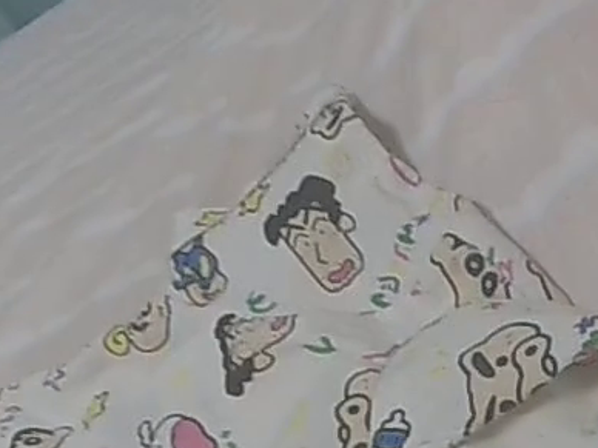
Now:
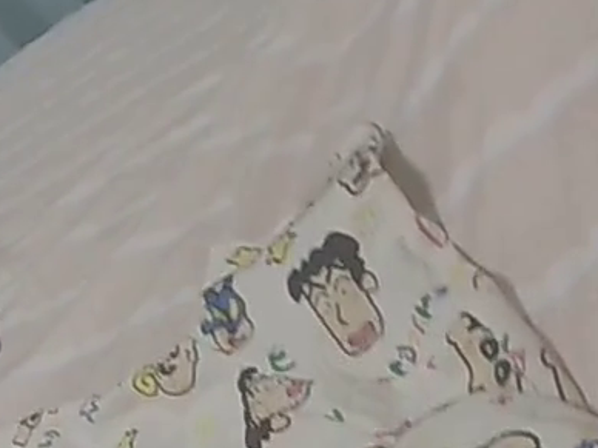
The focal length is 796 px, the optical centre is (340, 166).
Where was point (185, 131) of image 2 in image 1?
[136, 126]
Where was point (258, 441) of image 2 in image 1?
[239, 384]
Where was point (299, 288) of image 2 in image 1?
[276, 232]
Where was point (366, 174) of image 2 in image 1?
[339, 120]
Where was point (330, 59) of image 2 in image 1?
[286, 43]
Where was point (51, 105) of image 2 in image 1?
out of view
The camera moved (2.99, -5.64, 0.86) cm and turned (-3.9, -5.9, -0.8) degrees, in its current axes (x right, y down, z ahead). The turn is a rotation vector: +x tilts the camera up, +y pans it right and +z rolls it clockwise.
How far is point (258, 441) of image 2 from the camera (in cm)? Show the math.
Same point in image 1: (239, 384)
Lens distortion: too large to triangulate
Estimated depth: about 38.0 cm
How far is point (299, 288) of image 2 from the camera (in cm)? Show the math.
Same point in image 1: (276, 232)
Lens distortion: small
Without the rotation = (276, 232) rotated by (3.9, 5.9, 0.8) degrees = (358, 177)
Shift in y = 177 - 288 = -111 px
Pixels from centre = 177 - 166 = 11 px
Depth = (focal length * move down - pixels from centre * move ahead) / shift = (796 * (-5.64) - 11 * 0.86) / (-111) = (-4489.44 - 9.46) / (-111) = -4498.9 / (-111) = 40.5 cm
